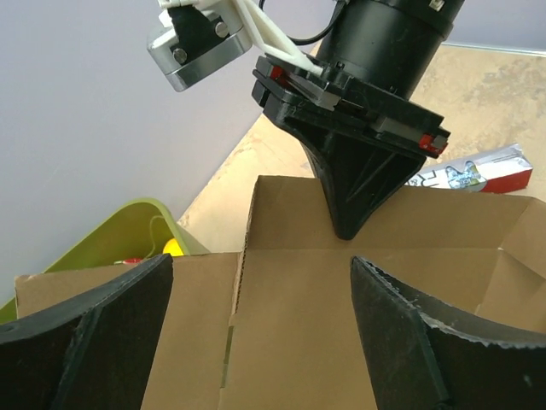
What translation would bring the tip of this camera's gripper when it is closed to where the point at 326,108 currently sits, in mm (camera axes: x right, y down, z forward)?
(30, -70, 4)

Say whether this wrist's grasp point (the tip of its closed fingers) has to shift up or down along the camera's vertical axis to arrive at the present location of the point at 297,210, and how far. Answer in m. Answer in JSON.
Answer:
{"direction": "up", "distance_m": 0.023}

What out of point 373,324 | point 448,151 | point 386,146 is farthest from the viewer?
point 448,151

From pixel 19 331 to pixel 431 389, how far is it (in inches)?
3.51

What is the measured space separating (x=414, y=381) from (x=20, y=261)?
59.2 centimetres

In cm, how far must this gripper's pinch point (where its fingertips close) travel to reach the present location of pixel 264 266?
8.7

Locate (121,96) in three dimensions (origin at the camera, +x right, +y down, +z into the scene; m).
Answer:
(-0.243, -0.172, 0.510)

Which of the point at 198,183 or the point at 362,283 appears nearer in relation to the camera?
the point at 362,283

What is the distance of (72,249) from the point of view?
1.609ft

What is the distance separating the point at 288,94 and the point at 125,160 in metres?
0.479

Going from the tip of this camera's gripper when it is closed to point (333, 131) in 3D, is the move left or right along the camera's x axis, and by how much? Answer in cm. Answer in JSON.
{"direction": "right", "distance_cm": 3.7}

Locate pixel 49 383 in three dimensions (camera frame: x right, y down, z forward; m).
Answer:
(-0.047, 0.036, 0.067)

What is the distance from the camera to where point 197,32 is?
0.133 metres

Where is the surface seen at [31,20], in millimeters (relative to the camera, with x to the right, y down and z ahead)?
(-302, -227, 402)

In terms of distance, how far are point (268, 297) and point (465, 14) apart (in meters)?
0.665

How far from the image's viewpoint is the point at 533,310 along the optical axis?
0.301m

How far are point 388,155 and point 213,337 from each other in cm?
17.0

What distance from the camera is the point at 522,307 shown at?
307 mm

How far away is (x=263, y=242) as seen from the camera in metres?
0.226

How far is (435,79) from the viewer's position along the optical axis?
600 mm

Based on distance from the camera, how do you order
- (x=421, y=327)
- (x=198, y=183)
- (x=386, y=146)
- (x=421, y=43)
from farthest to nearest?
(x=198, y=183), (x=386, y=146), (x=421, y=43), (x=421, y=327)

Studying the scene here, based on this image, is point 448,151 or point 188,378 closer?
point 188,378

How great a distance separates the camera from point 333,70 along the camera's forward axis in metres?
0.144

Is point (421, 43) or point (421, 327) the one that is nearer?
point (421, 327)

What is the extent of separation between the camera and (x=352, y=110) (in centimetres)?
17.1

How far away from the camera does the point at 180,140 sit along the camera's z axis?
0.616m

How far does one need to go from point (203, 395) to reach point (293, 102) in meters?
0.216
